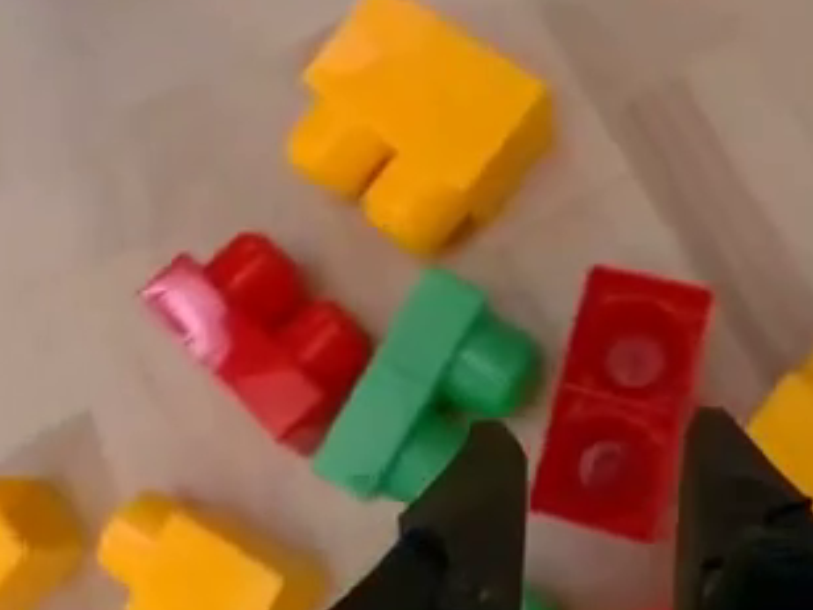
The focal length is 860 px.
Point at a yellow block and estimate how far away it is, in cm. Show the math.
Pixel: (421, 133)
Endpoints: (320, 55), (511, 191)
Apparent span = sqrt((511 - 320)^2 + (191 - 55)^2) = 234 px
Real span ≈ 6.9 cm
Distance = focal length * real span / apparent span = 860 * 6.9 / 234 = 25.4 cm
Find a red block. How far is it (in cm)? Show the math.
Pixel: (621, 413)
Endpoints: (593, 526), (654, 277)
Apparent span = sqrt((654 - 593)^2 + (526 - 277)^2) = 256 px
Real span ≈ 6.2 cm
Distance = focal length * real span / apparent span = 860 * 6.2 / 256 = 20.8 cm
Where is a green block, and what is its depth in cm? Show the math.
Pixel: (452, 365)
Endpoints: (381, 495), (488, 313)
Apparent span = sqrt((488 - 381)^2 + (495 - 313)^2) = 211 px
Real span ≈ 5.5 cm
Distance = focal length * real span / apparent span = 860 * 5.5 / 211 = 22.4 cm
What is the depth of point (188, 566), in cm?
22.8
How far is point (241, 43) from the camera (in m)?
0.292
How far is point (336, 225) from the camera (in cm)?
27.1
